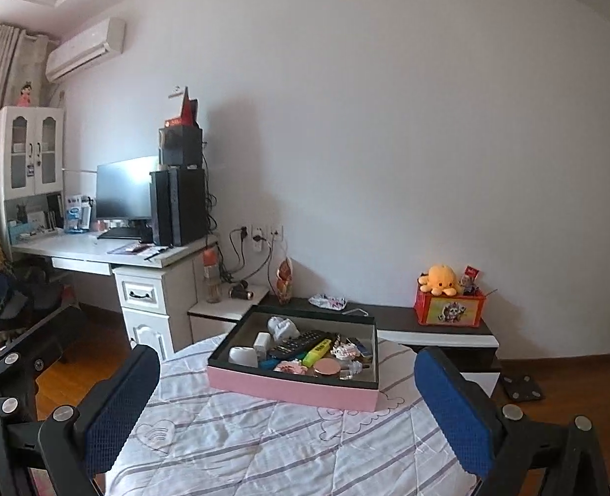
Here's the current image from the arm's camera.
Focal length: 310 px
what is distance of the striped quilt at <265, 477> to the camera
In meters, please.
Approx. 0.29 meters.

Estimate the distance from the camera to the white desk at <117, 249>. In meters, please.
Approx. 1.29 meters.

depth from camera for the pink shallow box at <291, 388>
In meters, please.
Approx. 0.43 meters.

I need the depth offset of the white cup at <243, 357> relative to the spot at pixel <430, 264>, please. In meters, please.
Approx. -0.99 meters.

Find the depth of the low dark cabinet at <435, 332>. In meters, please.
Approx. 1.26 meters.

